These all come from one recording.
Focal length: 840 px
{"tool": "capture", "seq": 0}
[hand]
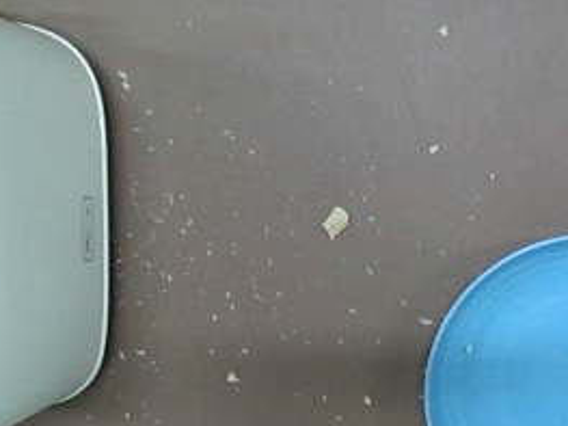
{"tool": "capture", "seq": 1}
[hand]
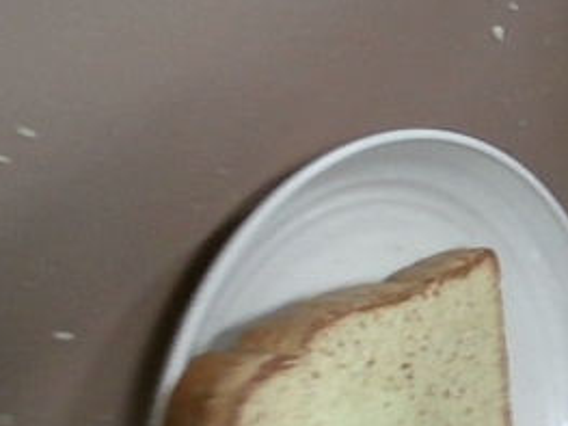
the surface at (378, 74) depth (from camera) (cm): 28.9
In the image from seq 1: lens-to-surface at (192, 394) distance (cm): 20.7
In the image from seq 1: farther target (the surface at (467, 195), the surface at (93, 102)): surface at (467, 195)
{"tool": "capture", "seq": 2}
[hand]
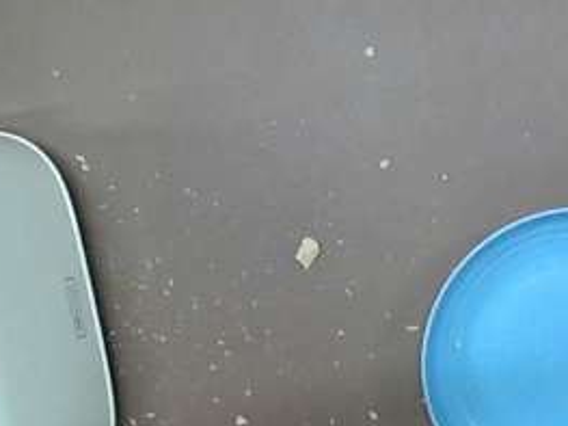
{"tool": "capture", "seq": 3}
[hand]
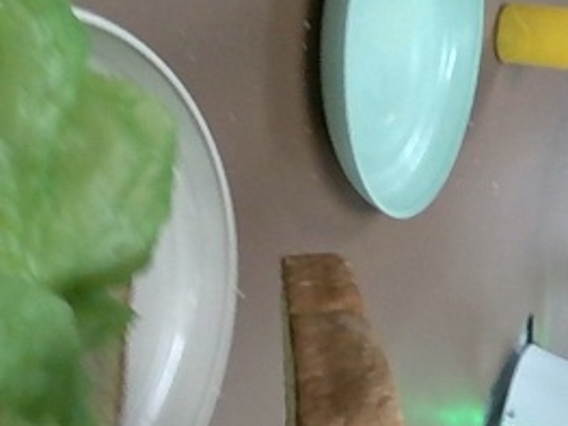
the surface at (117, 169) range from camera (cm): 26.0
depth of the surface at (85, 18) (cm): 27.7
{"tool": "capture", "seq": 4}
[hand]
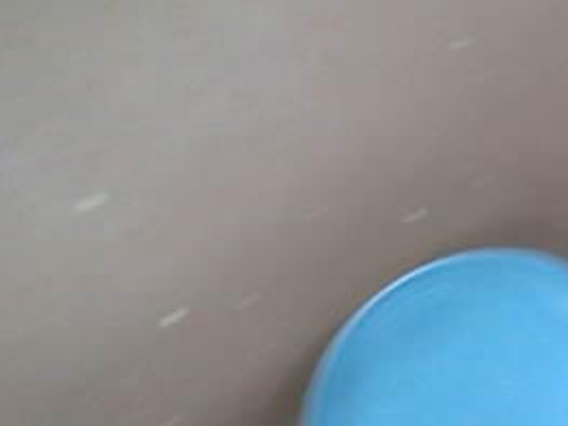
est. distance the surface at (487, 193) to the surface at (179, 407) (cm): 20.1
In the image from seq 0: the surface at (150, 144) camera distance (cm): 55.0
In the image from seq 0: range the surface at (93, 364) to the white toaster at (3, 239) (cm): 14.3
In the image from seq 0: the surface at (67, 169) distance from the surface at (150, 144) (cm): 7.3
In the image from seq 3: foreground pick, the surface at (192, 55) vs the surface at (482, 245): surface at (192, 55)
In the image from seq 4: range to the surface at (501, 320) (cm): 44.8
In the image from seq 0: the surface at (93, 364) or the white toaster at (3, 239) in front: white toaster at (3, 239)
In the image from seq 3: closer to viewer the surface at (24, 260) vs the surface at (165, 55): surface at (24, 260)
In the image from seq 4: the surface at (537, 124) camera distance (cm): 45.2
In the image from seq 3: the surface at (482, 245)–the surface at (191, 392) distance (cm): 50.4
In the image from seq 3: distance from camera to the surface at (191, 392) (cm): 35.5
